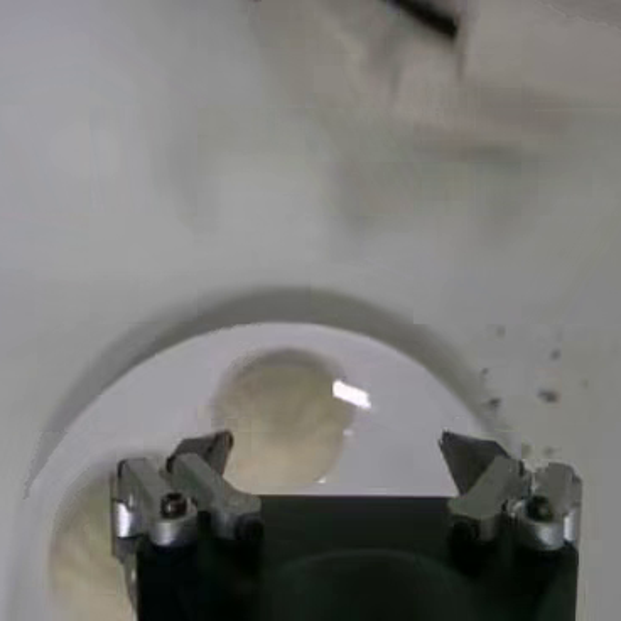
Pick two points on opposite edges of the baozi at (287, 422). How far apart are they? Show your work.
Actual size ≈ 8.6 cm
Edge pixels: (272, 353), (302, 485)
Size in the image = √((302 - 272)² + (485 - 353)²) = 135 px
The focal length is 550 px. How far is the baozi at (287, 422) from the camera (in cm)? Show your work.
Distance from the camera = focal length × actual size / size in the image = 550 × 8.6 / 135 = 35.0 cm
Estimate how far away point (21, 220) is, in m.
0.335
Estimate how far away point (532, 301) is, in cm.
37.3
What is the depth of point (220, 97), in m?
0.353
